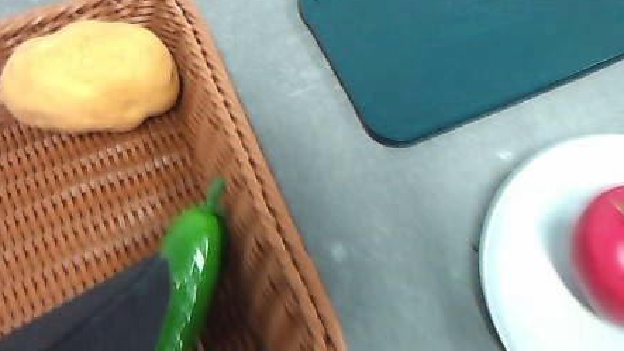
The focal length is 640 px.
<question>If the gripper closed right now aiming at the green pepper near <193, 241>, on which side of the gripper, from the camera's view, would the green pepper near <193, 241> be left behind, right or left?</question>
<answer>Left.</answer>
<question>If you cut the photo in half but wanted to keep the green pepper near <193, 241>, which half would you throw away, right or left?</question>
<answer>Right.</answer>
